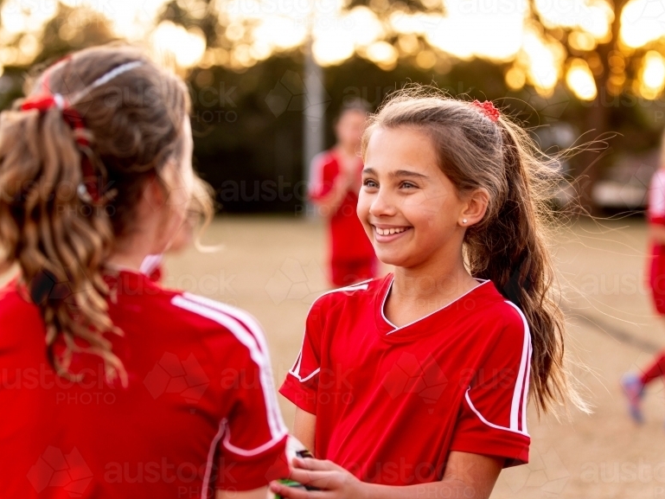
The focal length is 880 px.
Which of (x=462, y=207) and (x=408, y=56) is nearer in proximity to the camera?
(x=462, y=207)

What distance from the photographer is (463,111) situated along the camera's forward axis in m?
2.15

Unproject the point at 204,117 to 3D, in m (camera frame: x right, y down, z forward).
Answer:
(-4.00, -4.14, 27.47)

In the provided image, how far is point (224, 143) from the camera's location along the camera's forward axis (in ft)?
97.6

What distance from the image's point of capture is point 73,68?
1395 millimetres

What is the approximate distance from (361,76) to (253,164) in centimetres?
482

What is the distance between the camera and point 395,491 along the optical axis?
1793mm

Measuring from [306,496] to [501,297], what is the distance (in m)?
0.70

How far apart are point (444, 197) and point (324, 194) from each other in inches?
197

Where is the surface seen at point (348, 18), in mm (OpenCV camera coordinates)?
(574, -8500, 32109)

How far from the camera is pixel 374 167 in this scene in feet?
6.95

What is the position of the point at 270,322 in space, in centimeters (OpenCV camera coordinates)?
(-64, 75, 904)

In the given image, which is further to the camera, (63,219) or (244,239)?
(244,239)

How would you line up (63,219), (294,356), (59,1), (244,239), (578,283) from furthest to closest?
(59,1)
(244,239)
(578,283)
(294,356)
(63,219)

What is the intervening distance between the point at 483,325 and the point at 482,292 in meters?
0.13

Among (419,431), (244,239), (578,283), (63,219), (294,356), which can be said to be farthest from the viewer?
(244,239)

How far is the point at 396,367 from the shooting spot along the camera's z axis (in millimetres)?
1975

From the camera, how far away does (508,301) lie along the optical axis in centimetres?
200

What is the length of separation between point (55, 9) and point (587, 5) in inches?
700

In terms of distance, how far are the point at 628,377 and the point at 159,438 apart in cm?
488

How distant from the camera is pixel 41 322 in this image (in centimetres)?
131

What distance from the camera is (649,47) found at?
28.7m

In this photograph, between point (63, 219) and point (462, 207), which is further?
point (462, 207)
